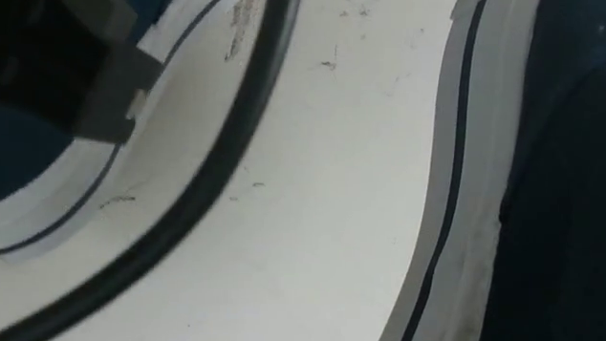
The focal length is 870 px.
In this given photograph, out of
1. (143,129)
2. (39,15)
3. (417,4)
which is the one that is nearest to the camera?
(39,15)

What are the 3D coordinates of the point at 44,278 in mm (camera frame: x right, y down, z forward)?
(-108, 45, 358)

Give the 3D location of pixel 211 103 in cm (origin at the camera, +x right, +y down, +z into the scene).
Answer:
(-4.2, -3.1, 40.2)

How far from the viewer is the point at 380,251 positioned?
398 millimetres

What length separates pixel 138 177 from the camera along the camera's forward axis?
38.2 cm

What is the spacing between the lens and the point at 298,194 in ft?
1.305

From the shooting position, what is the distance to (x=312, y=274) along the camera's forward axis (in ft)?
1.268

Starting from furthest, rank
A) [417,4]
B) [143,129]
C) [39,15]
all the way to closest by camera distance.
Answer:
1. [417,4]
2. [143,129]
3. [39,15]

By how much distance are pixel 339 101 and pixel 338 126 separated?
1.3 centimetres

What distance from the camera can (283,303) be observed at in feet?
1.243

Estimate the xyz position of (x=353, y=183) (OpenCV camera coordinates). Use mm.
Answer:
(23, 6, 406)

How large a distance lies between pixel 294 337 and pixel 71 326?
9.6cm

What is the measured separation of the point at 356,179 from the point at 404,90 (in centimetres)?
5.4

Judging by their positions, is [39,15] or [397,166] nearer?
[39,15]

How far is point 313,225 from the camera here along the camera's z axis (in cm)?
39.4

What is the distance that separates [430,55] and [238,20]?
0.319ft

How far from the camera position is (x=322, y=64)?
0.423 m

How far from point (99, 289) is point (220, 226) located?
60 millimetres

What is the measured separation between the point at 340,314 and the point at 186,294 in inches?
2.72

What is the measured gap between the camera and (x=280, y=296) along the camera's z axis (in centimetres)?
38.0

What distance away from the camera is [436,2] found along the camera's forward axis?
0.450 m

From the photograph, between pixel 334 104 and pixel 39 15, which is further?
pixel 334 104

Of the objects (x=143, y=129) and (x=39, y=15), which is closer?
(x=39, y=15)
